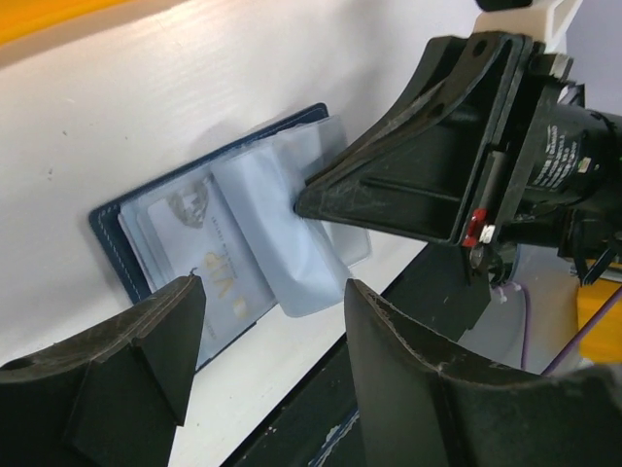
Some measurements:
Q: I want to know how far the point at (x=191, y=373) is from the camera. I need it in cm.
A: 12.9 cm.
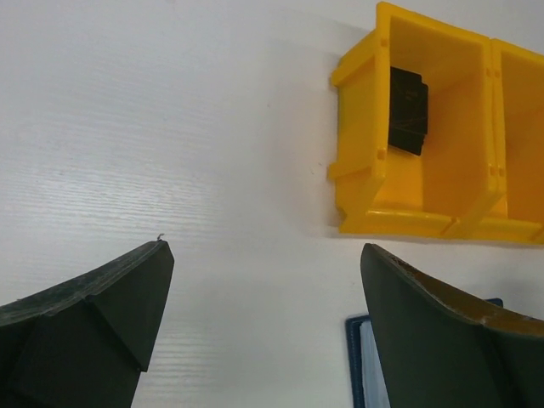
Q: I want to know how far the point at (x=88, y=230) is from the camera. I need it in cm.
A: 26.6 cm.
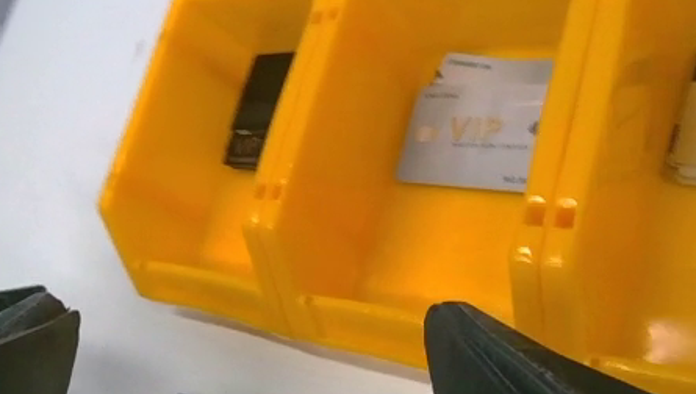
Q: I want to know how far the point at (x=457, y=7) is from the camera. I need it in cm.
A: 32.5 cm.
